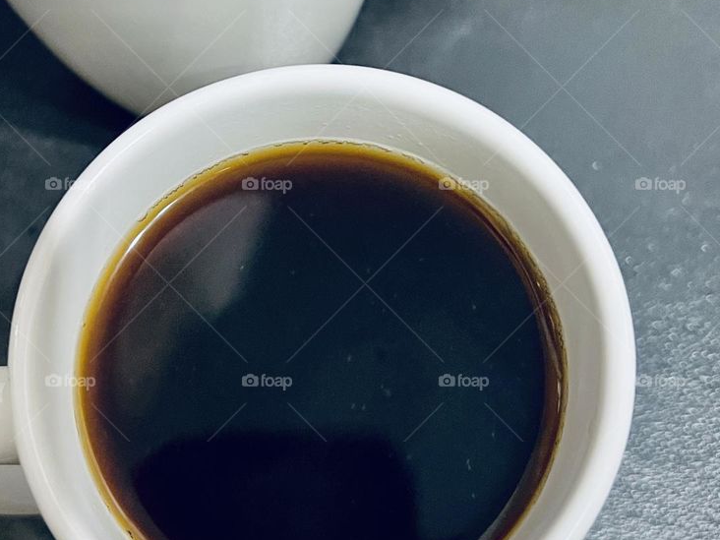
(1) How far from the camera would you say the white mug with coffee at column 68, row 267 is?
a. 5.6in
b. 10.5in
c. 2.9in
Solution: b
(2) i need the depth for the black coffee at column 320, row 382
a. 6.1in
b. 11.6in
c. 22.1in
Solution: b
